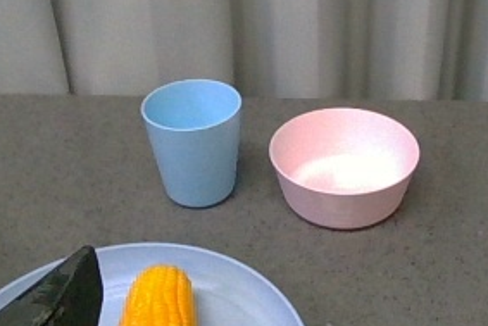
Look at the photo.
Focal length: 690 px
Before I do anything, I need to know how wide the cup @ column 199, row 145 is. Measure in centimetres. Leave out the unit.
6.5
